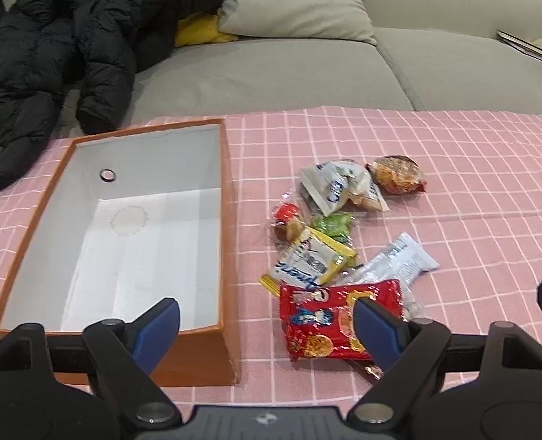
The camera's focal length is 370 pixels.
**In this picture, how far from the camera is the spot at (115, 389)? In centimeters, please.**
About 7 cm.

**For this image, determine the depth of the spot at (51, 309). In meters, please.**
About 0.36 m.

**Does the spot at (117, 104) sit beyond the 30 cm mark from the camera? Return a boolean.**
True

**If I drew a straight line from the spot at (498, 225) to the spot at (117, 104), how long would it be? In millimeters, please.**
About 702 mm.

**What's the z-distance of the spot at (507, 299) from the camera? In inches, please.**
About 15 in.

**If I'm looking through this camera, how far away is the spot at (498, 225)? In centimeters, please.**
About 46 cm.

